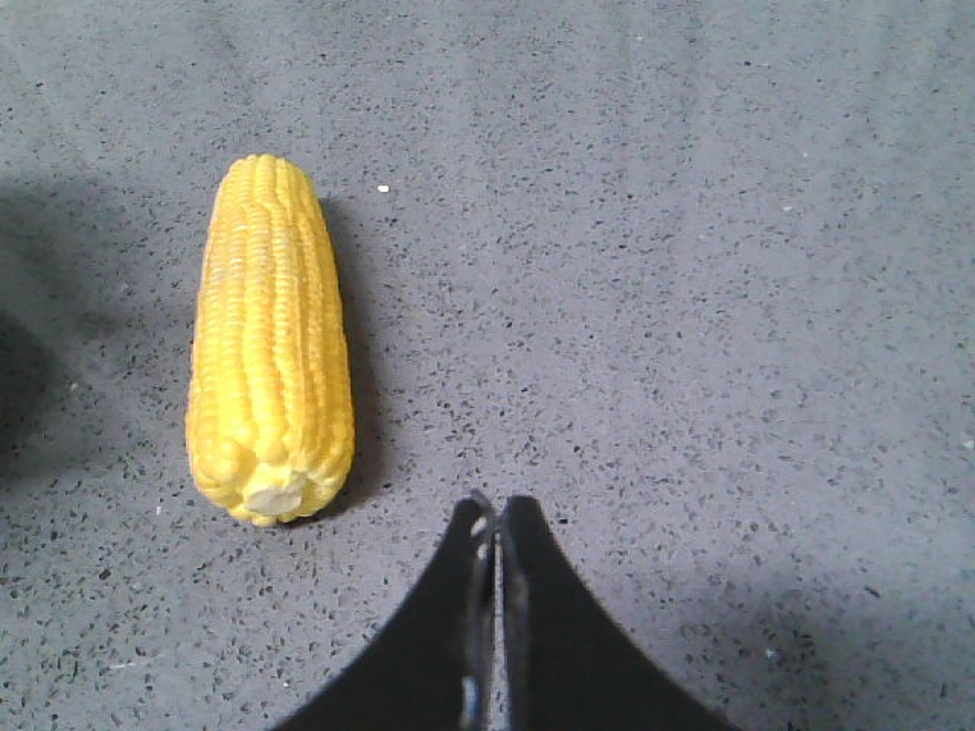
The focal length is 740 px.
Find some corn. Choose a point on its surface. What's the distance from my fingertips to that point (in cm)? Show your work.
Where the fingertips would meet: at (497, 551), depth ~ 11.7 cm
Corn: at (268, 418), depth ~ 21.8 cm
Ahead = object depth - fingertip depth = 21.8 - 11.7 = 10.1 cm
Right of the fingertips ~ -6.6 cm
Down from the fingertips ~ -1.2 cm
Straight-line distance = sqrt(ahead**2 + right**2 + down**2) = sqrt(10.1**2 + (-6.6)**2 + (-1.2)**2) = 12.1 cm
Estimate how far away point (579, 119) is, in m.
0.367
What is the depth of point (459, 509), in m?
0.110
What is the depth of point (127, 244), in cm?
34.4
